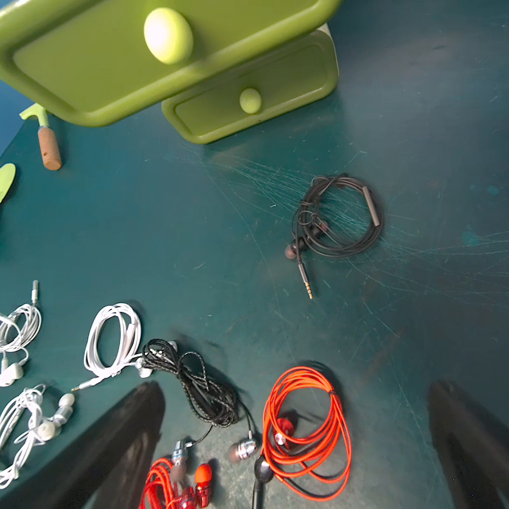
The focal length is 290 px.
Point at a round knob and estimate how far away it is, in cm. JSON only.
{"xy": [168, 34], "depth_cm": 14.6}
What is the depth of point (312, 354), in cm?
23.6
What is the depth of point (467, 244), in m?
0.232
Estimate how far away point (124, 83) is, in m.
0.179
